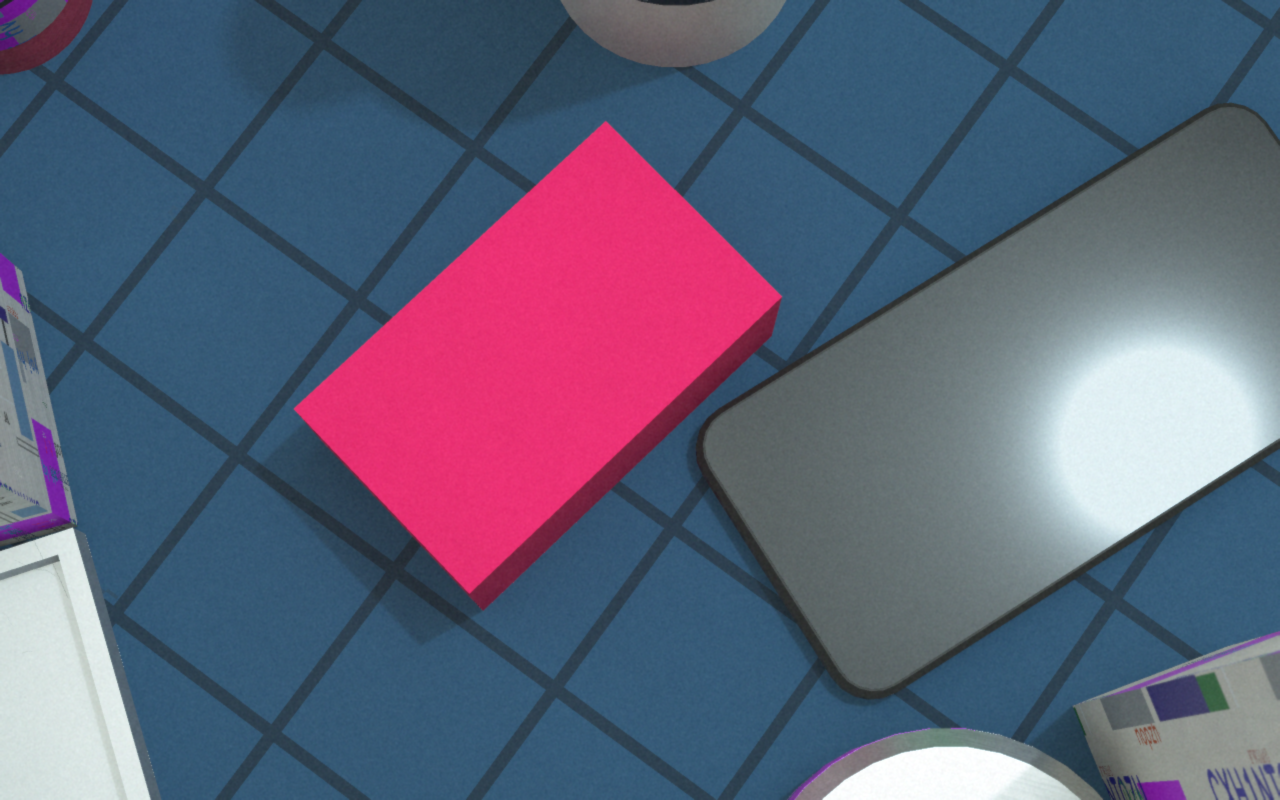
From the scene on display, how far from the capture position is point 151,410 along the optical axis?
49.9 centimetres

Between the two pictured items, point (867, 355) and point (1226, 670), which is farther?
point (867, 355)

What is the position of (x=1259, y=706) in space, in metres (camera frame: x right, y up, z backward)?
(0.099, -0.049, -0.347)

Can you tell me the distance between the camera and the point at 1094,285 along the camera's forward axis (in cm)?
49.6

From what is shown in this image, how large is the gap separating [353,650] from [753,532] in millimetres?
94

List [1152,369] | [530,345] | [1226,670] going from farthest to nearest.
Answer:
[1152,369], [530,345], [1226,670]

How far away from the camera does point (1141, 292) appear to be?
19.50 inches

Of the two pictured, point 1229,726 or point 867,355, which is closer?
point 1229,726

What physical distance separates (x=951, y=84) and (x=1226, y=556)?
127 mm

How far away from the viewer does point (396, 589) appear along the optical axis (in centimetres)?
49.1

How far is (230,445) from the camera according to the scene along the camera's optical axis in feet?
1.63

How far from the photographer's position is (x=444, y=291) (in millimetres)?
464

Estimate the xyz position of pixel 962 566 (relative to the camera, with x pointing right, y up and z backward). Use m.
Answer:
(0.072, -0.037, -0.484)

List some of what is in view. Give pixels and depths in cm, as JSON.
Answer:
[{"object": "block", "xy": [543, 364], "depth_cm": 46.1}]

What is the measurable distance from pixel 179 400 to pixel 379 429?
0.215 ft

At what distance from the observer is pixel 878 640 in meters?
0.48

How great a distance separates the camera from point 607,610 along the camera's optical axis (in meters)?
0.49

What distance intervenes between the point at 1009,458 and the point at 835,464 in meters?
0.04
